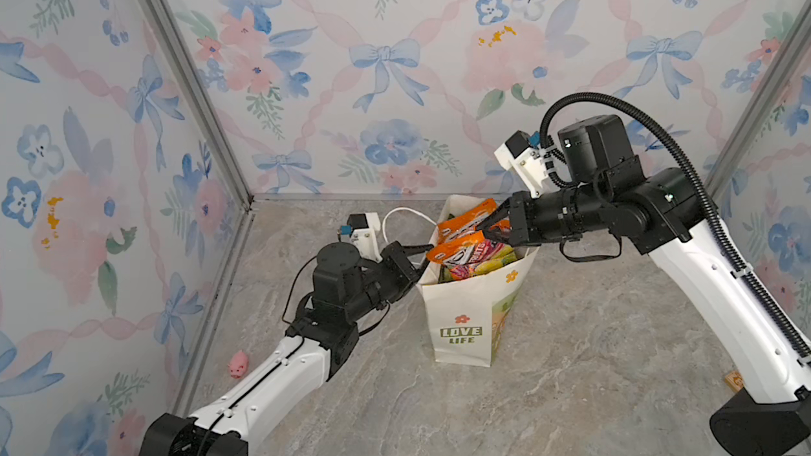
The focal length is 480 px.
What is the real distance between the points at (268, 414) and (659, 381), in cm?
73.7
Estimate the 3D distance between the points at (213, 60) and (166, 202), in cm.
30.3
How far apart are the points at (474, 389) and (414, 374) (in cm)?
11.9
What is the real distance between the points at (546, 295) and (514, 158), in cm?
49.9
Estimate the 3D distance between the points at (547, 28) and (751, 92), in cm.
47.4
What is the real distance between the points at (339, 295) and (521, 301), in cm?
50.8
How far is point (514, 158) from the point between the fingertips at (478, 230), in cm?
11.5
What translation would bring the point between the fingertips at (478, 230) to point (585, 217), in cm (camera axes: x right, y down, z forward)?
11.6, -1.2, -11.7
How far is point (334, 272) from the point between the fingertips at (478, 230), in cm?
20.3
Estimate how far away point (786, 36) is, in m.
0.940
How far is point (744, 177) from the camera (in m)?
1.120
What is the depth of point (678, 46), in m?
0.967
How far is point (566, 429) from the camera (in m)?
0.872
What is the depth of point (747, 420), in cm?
47.1
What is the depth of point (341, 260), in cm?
63.8
